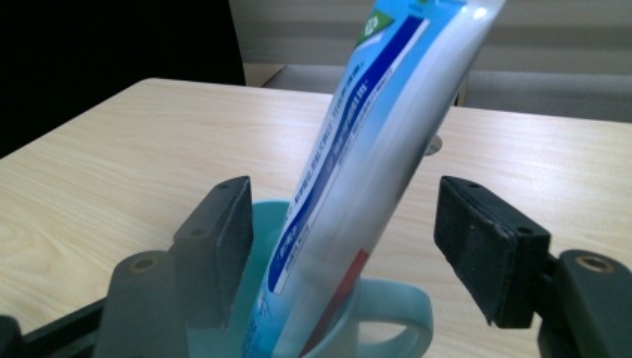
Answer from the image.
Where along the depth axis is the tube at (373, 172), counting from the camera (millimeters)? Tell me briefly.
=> Roughly 90 millimeters.
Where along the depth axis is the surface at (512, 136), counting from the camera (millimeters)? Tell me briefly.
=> Roughly 338 millimeters.
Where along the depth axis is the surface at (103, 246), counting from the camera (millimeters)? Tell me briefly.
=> Roughly 304 millimeters.
